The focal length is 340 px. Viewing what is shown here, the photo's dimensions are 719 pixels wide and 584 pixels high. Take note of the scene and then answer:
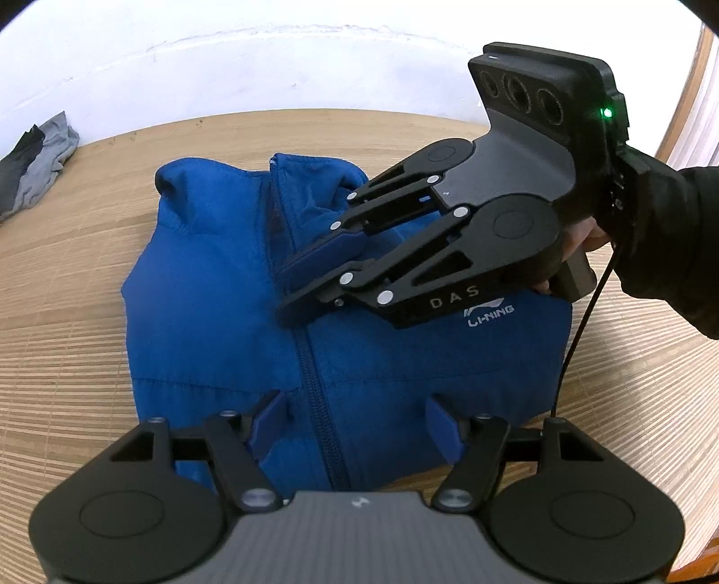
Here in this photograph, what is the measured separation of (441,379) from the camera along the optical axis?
173 millimetres

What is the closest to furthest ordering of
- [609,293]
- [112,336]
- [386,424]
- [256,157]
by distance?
[386,424]
[112,336]
[609,293]
[256,157]

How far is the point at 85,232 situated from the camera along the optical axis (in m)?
0.303

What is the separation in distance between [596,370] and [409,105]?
22.04 inches

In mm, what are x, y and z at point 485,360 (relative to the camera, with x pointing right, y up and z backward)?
(70, -27, -177)

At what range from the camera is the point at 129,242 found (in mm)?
298

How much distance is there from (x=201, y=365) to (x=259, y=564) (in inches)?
6.43

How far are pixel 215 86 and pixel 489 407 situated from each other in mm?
604

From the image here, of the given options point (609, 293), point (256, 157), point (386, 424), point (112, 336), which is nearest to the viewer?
point (386, 424)

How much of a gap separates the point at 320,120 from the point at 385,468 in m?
0.556

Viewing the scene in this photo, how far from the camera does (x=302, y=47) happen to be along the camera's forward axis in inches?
16.72

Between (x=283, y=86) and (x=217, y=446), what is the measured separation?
591mm

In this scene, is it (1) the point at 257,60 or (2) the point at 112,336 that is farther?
(1) the point at 257,60

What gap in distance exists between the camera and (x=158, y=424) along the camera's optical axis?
81mm

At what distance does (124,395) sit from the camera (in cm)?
20.2

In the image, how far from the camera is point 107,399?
197 mm

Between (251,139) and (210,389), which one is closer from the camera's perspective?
(210,389)

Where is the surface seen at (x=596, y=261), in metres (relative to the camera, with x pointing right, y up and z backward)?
(0.321, 0.067, -0.368)

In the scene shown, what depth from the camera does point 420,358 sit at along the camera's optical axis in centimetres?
17.6

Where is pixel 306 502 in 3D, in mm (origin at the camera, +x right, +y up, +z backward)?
(-10, -37, -57)

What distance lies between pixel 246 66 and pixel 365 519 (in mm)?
614

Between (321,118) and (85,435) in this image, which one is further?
(321,118)

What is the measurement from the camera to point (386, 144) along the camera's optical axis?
1.578ft
